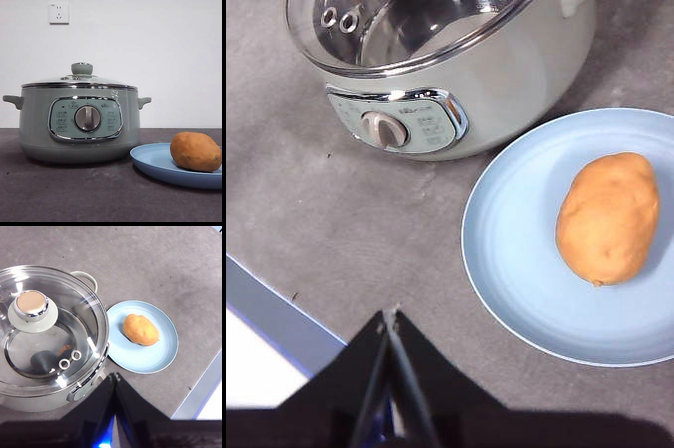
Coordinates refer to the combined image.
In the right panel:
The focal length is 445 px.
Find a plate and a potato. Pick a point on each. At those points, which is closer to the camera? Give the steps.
Plate: pixel (510, 267), depth ≈ 36.0 cm
Potato: pixel (609, 217), depth ≈ 28.9 cm
Depths: 28.9 < 36.0
Closer: potato
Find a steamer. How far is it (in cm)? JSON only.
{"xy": [530, 90], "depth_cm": 34.4}
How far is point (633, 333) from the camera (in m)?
0.306
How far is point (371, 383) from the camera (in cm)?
9.2
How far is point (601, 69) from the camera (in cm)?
40.1
